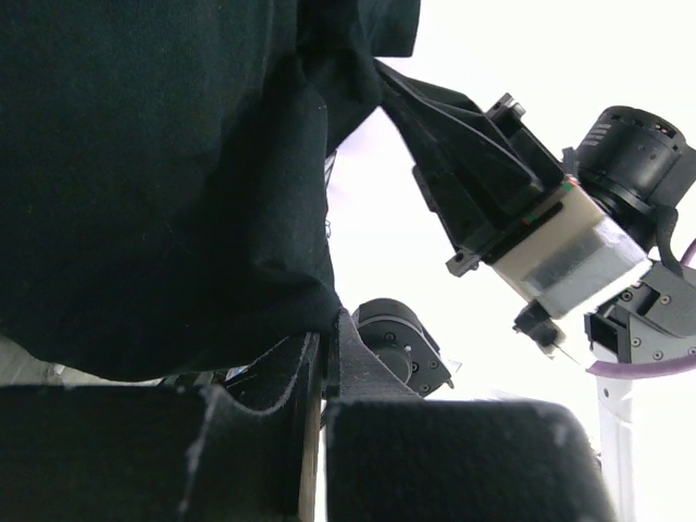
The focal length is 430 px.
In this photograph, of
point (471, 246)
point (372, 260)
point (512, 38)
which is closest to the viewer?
point (471, 246)

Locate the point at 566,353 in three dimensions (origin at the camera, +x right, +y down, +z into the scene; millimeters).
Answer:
(99, 41, 191)

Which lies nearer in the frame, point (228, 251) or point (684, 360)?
point (228, 251)

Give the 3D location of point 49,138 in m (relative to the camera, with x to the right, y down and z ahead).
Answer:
(-0.060, -0.025, 0.085)

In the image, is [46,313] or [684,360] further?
[684,360]

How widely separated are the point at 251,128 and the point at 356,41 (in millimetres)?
79

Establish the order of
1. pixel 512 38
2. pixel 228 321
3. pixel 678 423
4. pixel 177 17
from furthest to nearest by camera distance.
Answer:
pixel 512 38, pixel 678 423, pixel 228 321, pixel 177 17

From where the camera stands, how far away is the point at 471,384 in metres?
0.70

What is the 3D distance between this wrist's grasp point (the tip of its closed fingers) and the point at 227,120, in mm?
81

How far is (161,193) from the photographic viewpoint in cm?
13.0

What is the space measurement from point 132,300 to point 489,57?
449 mm

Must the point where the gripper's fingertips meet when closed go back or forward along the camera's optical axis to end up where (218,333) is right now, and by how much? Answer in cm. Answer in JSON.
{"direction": "back", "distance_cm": 1.8}

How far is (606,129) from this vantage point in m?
0.28

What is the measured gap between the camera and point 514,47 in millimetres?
438

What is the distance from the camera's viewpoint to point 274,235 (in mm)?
147

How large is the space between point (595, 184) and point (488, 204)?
0.345ft

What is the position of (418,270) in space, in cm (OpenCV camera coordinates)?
(10.3, 0.9, 61.4)

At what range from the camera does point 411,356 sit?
291mm

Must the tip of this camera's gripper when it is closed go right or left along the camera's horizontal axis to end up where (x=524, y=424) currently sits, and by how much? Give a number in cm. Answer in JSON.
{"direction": "right", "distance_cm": 1.9}

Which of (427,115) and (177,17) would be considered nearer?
(177,17)

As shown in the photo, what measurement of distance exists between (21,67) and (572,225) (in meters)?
0.20

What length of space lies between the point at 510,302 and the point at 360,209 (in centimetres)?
25.5

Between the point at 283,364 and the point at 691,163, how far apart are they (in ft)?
1.02

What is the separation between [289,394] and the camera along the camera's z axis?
7.3 cm

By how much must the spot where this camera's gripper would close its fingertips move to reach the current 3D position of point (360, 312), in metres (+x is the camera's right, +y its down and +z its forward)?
(0.016, 0.019, 0.170)

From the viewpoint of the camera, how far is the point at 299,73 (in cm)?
19.0

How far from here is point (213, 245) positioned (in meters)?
0.15
